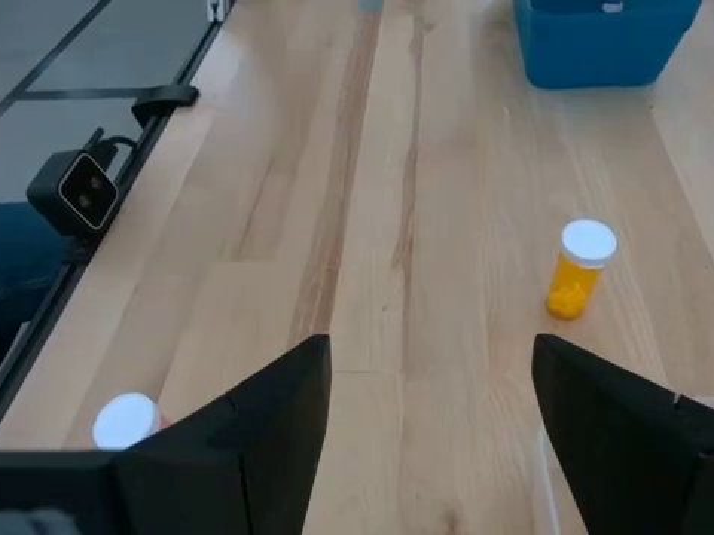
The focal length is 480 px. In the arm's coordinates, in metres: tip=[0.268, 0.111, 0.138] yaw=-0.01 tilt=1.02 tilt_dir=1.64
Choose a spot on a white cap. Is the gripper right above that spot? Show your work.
White cap: at (588, 240)
Going straight down, the gripper lands at: (444, 501)
Offset right in the image ≈ 0.079 m
Offset up in the image ≈ 0.105 m
Image right, in the arm's axes = (cos(yaw), sin(yaw)) = (cos(-0.01), sin(-0.01)) = (1.000, -0.010)
Image up, in the arm's axes = (-sin(yaw), cos(yaw)) = (0.010, 1.000)
Move = offset right × image right + offset up × image up = 0.079 × (1.000, -0.010) + 0.105 × (0.010, 1.000) = (0.080, 0.104) m
New position = tip + move = (0.268, 0.111) + (0.080, 0.104) = (0.348, 0.215) m
Length of the move = √(0.080² + 0.104²) = 0.131 m
Lined up (within 0.02 m)? 0.131 ≥ 0.02, so no
